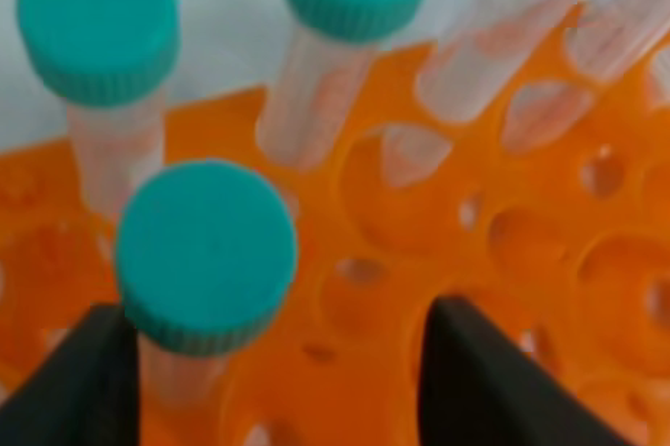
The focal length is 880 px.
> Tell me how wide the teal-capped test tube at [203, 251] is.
0.018m.
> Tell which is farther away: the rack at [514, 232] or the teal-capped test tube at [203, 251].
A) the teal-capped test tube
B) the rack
B)
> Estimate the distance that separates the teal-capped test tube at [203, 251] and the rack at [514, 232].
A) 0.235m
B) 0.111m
B)
